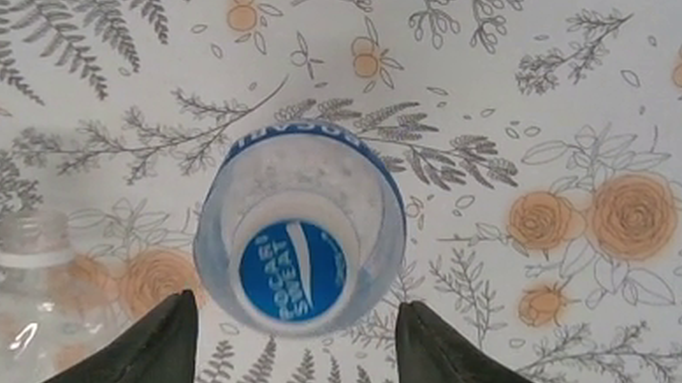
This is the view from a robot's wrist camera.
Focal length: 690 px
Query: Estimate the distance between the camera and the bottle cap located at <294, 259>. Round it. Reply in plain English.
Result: I'd estimate 0.16 m.
